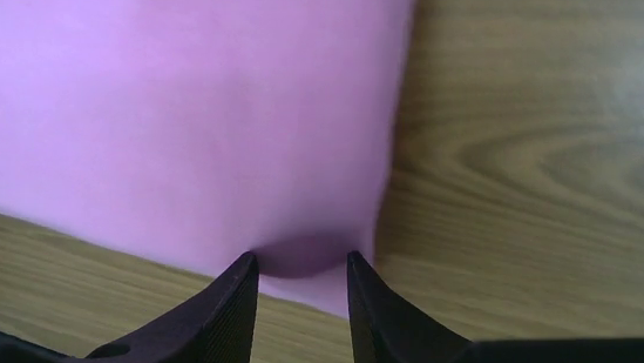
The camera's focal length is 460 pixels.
Question: sideways offset the pink cloth located at 175,69 vs gripper
(in meters) Roughly is fine.
Answer: 0.04 m to the left

Question: please estimate depth for the pink cloth located at 175,69
(in meters) Roughly is fine.
Answer: Approx. 0.14 m

